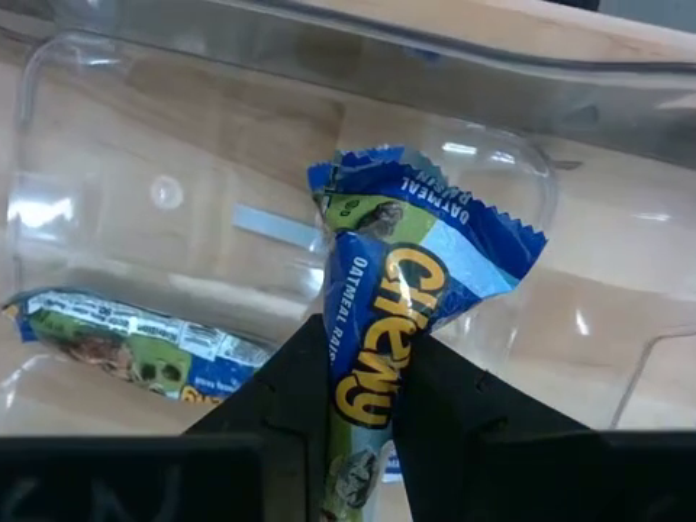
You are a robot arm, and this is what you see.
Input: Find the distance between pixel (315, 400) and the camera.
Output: Roughly 6.8 cm from the viewpoint.
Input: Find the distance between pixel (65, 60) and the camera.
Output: Roughly 18.9 cm from the viewpoint.
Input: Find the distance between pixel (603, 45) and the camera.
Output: Roughly 17.6 cm from the viewpoint.
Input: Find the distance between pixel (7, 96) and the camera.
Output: Roughly 19.5 cm from the viewpoint.
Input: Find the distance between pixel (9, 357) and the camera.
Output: Roughly 22.6 cm from the viewpoint.
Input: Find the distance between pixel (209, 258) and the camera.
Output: Roughly 20.6 cm from the viewpoint.
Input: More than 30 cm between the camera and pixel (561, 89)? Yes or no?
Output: No.
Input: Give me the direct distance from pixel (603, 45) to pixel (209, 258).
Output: The distance is about 17.6 cm.
